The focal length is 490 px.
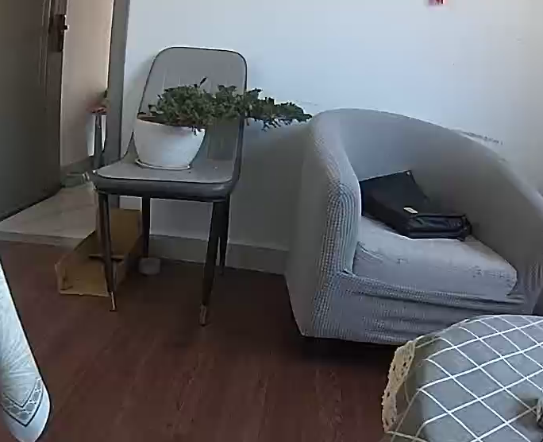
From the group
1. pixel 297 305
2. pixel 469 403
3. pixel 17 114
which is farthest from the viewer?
pixel 17 114

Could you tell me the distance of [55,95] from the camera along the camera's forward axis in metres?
2.59

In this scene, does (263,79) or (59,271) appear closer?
(59,271)

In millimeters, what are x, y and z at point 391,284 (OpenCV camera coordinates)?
(297, 150, 1175)

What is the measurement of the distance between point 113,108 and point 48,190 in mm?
1156

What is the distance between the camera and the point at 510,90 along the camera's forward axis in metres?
1.63

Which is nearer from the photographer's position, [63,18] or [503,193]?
[503,193]

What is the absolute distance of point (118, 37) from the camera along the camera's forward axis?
1698 millimetres

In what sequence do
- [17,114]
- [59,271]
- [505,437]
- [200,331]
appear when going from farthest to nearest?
[17,114]
[59,271]
[200,331]
[505,437]

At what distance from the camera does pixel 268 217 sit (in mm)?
1815

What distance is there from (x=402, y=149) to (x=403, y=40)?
40.3 centimetres

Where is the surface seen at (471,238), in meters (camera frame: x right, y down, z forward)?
(0.612, 0.030, 1.413)

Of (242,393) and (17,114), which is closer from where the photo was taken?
(242,393)

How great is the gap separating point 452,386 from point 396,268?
82.2 cm

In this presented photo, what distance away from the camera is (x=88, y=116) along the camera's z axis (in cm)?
294.1

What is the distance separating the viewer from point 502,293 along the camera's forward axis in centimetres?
120.5

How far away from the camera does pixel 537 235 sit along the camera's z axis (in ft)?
3.90

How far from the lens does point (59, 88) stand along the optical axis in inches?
102.87

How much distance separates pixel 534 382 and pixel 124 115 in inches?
66.54

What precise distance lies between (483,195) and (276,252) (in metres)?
0.79

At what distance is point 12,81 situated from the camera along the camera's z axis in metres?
2.20

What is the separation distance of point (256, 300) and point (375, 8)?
1121 mm

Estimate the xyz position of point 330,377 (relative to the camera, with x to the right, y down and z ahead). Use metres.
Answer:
(0.161, 0.410, 1.245)
